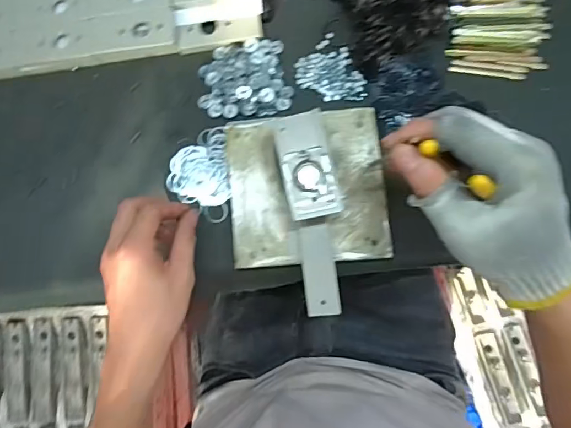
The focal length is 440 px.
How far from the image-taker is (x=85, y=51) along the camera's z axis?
0.447 metres

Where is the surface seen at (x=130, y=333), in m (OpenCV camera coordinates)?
(-0.129, 0.098, 0.358)

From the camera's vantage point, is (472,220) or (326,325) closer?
(472,220)

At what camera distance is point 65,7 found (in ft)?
1.477

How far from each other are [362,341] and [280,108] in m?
0.290

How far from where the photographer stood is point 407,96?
1.478 ft

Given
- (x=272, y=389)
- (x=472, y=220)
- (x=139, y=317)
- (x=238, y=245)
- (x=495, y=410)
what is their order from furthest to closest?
(x=495, y=410), (x=272, y=389), (x=238, y=245), (x=139, y=317), (x=472, y=220)

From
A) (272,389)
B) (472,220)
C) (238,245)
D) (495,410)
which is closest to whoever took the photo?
(472,220)

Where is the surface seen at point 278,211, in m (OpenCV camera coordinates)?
(-0.010, -0.003, 0.441)

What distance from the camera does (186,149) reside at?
0.457 meters

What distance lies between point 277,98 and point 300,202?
0.446 ft

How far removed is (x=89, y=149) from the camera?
0.467 m

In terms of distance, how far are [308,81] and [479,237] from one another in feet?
0.805

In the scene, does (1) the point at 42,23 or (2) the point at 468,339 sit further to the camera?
(2) the point at 468,339

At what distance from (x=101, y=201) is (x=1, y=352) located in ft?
1.319

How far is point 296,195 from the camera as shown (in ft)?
1.276

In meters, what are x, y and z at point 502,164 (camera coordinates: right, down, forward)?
(0.127, -0.031, 0.279)

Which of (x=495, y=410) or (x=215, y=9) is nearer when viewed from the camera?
(x=215, y=9)

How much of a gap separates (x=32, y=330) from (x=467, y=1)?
746mm

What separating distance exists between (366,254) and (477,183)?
175mm

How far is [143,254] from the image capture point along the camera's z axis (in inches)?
14.18

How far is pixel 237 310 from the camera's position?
580 mm

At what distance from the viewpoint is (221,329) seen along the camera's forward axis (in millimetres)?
585
